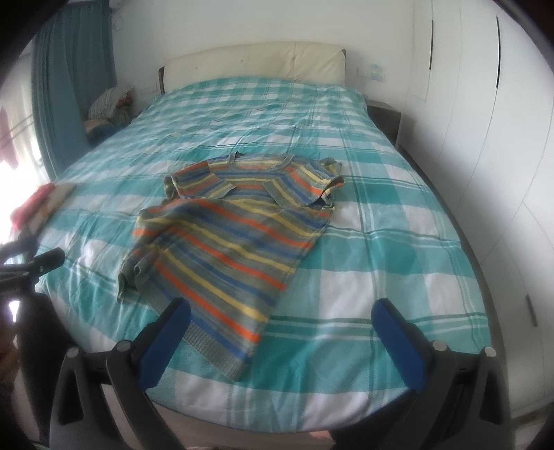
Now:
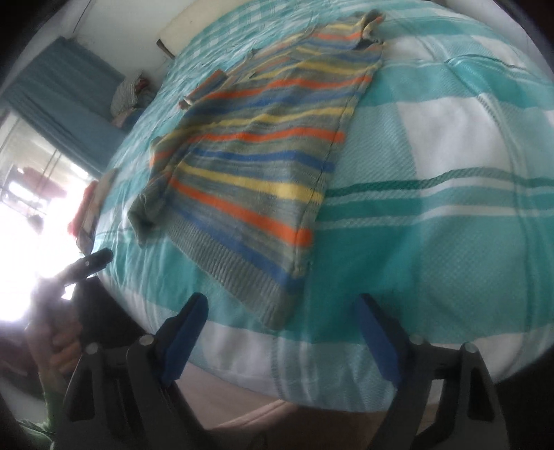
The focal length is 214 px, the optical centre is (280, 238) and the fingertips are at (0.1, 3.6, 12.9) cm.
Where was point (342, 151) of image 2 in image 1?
[282, 295]
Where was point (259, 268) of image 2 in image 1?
[227, 348]
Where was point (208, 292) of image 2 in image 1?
[187, 355]
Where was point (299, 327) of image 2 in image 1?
[247, 380]
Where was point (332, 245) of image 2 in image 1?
[269, 343]
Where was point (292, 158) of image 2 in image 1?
[256, 293]
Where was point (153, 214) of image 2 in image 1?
[139, 283]
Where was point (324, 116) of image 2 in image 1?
[278, 270]
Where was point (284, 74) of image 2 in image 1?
[259, 217]
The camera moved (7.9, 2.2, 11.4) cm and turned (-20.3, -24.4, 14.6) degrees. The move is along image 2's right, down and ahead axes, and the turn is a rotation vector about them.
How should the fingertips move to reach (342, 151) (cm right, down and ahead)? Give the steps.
Same point in image 1: (282, 295)
Lens distortion: too large to triangulate
Depth ~ 13.3 cm
Right of the camera ~ 4.3 cm
Down from the camera ~ -6.0 cm
Offset = (right, down, depth) - fingertips = (4.3, -6.0, 13.3) - (0.1, 3.6, 12.9) = (4.2, -9.6, 0.4) cm
Between the fingers? no
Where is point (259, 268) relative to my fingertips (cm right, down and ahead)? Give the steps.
Same point in image 1: (227, 348)
Lens distortion: noticeable, but triangulation still works here
Corrected for the turn = (227, 348) rotated by (20.3, 24.4, -14.6) degrees = (338, 262)
Shift in x = 338 - 259 = 79 px
Pixels from centre = 338 - 280 = 58 px
Depth = (focal length * move right - pixels from centre * move ahead) / shift = (214 * 7.9 - 58 * 11.4) / 79 = (1690.6 - 661.2) / 79 = 1029.4 / 79 = 13.0 cm
Right of the camera = (x - centre x) * depth / focal length = (259 - 280) * 13.0 / 214 = -1.3 cm
Down from the camera = (y - centre y) * depth / focal length = (268 - 238) * 13.0 / 214 = 1.8 cm
Offset = (right, down, depth) - fingertips = (-1.3, 1.8, 13.0) - (0.1, 3.6, 12.9) = (-1.4, -1.8, 0.1) cm
Between the fingers? maybe
